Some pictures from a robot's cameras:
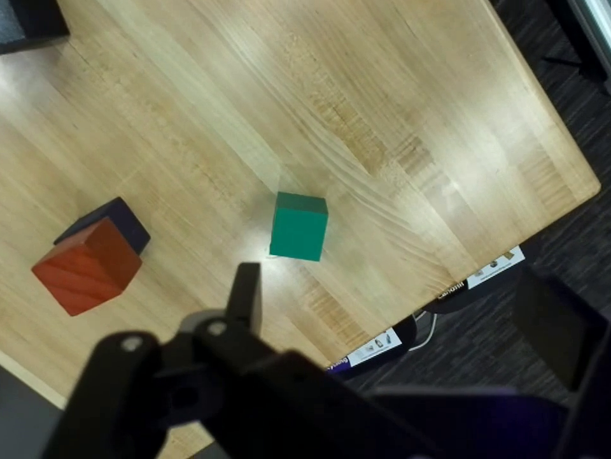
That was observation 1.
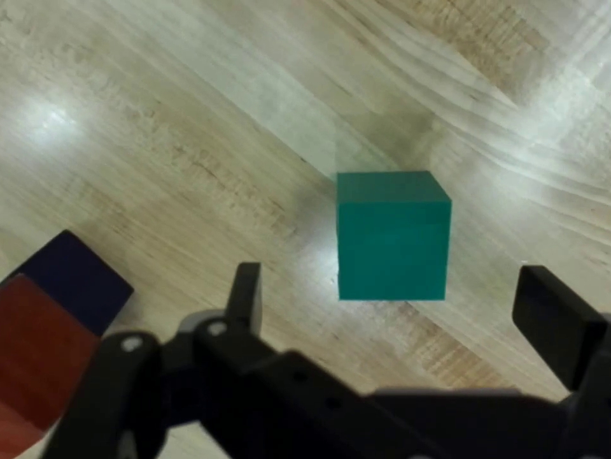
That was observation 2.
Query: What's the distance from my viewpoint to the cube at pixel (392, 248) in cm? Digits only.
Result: 18.5
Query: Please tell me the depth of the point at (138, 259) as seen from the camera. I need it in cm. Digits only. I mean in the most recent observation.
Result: 25.1
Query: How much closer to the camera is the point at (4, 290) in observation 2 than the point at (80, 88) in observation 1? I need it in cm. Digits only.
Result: 20.1
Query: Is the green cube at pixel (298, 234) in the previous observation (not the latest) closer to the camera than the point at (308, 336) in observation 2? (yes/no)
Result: No.
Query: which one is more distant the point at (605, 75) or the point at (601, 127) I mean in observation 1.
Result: point at (601, 127)
